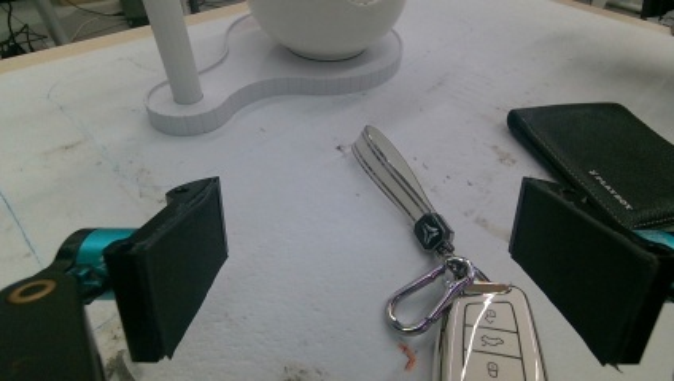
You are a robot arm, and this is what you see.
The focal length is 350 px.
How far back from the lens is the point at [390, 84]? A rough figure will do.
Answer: 31 cm
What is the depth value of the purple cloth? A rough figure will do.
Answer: purple cloth not found
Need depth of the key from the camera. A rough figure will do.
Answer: 14 cm
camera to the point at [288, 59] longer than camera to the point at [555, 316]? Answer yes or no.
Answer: yes
